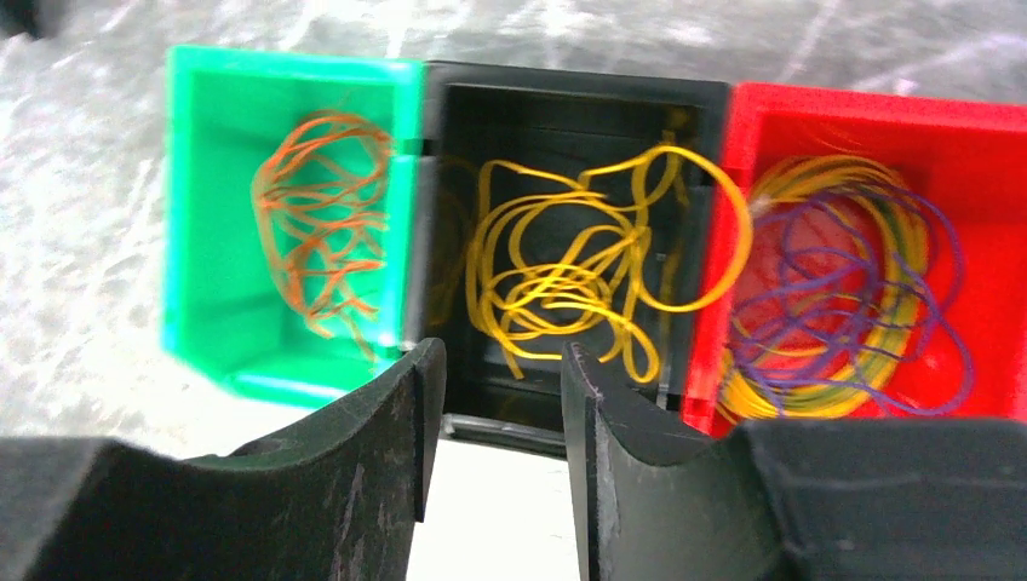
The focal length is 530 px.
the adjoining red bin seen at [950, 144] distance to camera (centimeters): 20.0
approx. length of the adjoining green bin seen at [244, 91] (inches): 6.8
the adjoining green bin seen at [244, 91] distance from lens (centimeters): 24.8
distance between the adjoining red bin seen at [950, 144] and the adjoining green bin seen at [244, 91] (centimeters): 30.3
